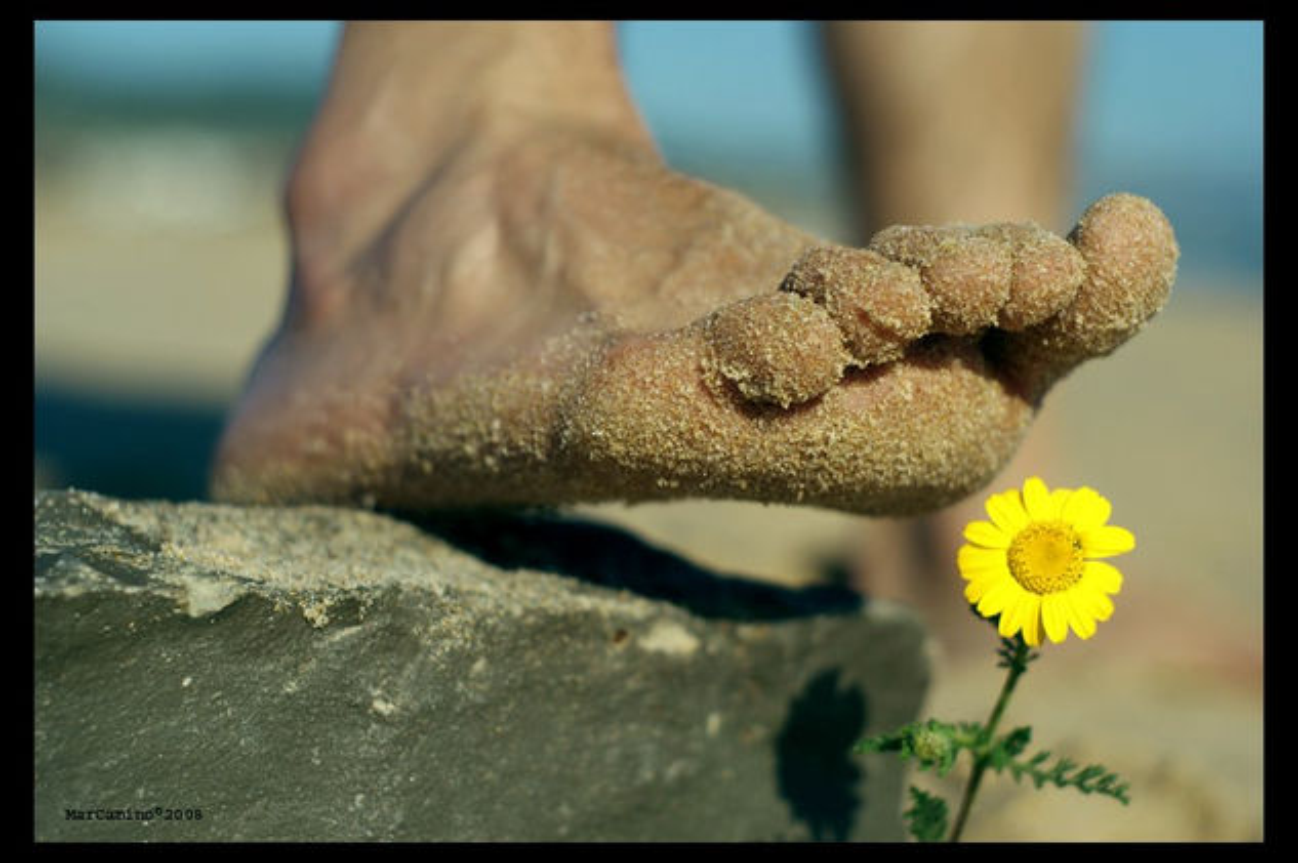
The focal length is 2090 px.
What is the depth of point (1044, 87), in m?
0.726
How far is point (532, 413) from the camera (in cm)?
49.8
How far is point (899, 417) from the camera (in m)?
0.471
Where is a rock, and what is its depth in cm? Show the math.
Position in the image: (441, 683)
Opposite edges: (35, 659), (915, 714)
Size in the image = √((915 - 35)² + (714 - 659)²) = 882 px
Real size ≈ 21.0 cm
Distance = focal length · real size / size in the image = 2090 · 21.0 / 882 = 49.8 cm
